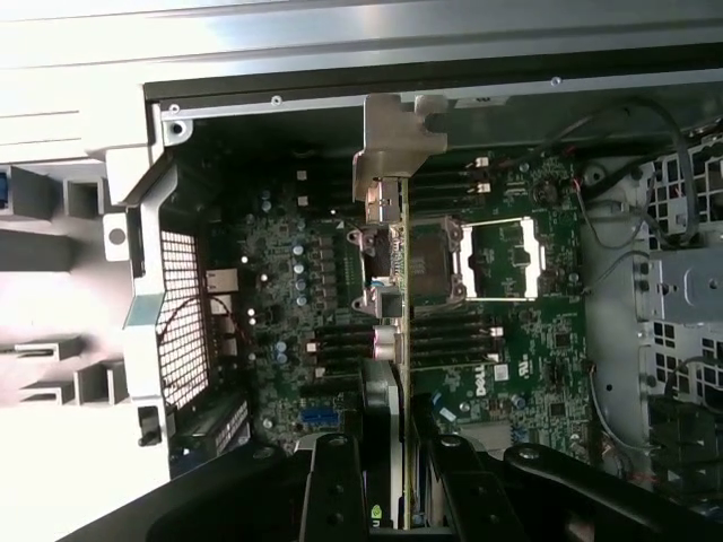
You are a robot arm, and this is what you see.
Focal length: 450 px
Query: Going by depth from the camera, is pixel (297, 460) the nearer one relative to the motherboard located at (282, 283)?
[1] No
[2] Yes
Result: 2
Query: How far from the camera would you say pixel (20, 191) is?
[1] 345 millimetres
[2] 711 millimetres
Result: 1
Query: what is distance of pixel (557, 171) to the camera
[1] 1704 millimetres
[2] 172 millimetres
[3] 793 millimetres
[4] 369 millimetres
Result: 4
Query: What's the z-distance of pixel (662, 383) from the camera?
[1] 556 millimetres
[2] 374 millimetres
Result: 2
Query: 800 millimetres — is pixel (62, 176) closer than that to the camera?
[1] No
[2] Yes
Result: 2
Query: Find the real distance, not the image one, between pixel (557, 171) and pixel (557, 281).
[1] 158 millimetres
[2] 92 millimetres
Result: 2
